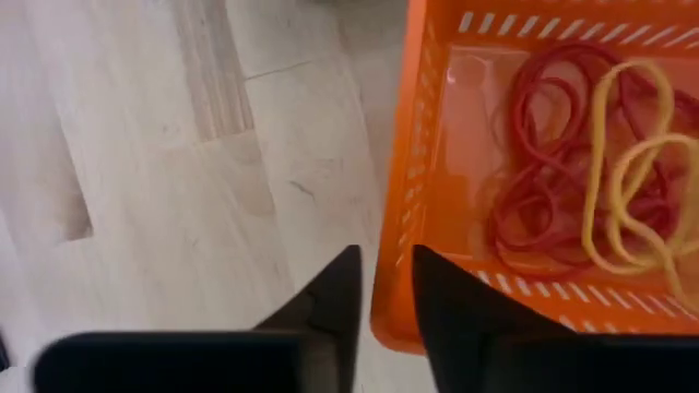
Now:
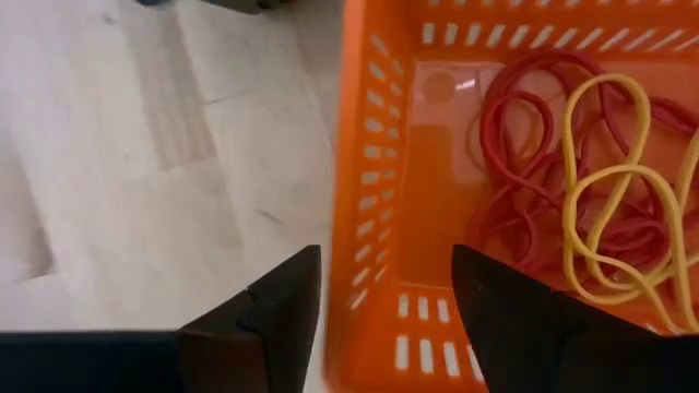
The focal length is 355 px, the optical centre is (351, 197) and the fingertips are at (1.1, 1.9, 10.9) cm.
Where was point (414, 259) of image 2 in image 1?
[440, 231]
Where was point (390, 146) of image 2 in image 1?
[426, 124]
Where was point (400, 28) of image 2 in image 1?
[444, 15]
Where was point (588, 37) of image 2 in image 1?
[612, 31]
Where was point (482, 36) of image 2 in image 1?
[515, 26]
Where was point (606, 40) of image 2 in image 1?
[628, 35]
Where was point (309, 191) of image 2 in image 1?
[340, 165]
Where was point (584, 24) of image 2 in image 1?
[611, 19]
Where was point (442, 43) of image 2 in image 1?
[477, 31]
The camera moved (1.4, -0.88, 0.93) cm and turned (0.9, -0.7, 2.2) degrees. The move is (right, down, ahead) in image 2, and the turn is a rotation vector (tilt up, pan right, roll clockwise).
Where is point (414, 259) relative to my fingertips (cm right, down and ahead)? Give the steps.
Same point in image 1: (440, 231)
Lens distortion: small
With the camera's turn undone = (440, 231) rotated by (-0.9, 0.7, -2.2) degrees = (446, 233)
Parallax in x = 446 - 414 = 32 px
Pixels from centre = 446 - 351 = 95 px
Depth = (focal length * move right - pixels from centre * move ahead) / parallax = (355 * 1.4 - 95 * 0.93) / 32 = (497 - 88.35) / 32 = 408.65 / 32 = 12.8 cm
Right of the camera = (x - centre x) * depth / focal length = (414 - 351) * 12.8 / 355 = 2.3 cm
Down from the camera = (y - centre y) * depth / focal length = (259 - 197) * 12.8 / 355 = 2.2 cm
Offset = (right, down, depth) - fingertips = (2.3, 2.2, 12.8) - (1.1, 1.9, 10.9) = (1.2, 0.3, 1.9) cm
Is that point where the fingertips would close? no
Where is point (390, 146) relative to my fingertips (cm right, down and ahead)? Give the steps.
Same point in image 1: (426, 124)
Lens distortion: small
With the camera's turn undone = (426, 124) rotated by (-0.9, 0.7, -2.2) degrees = (428, 127)
Parallax in x = 428 - 390 = 38 px
Pixels from centre = 428 - 351 = 77 px
Depth = (focal length * move right - pixels from centre * move ahead) / parallax = (355 * 1.4 - 77 * 0.93) / 38 = (497 - 71.61) / 38 = 425.39 / 38 = 11.2 cm
Right of the camera = (x - centre x) * depth / focal length = (390 - 351) * 11.2 / 355 = 1.2 cm
Down from the camera = (y - centre y) * depth / focal length = (146 - 197) * 11.2 / 355 = -1.6 cm
Offset = (right, down, depth) - fingertips = (1.2, -1.6, 11.2) - (1.1, 1.9, 10.9) = (0.1, -3.5, 0.3) cm
Is that point where the fingertips would close? no
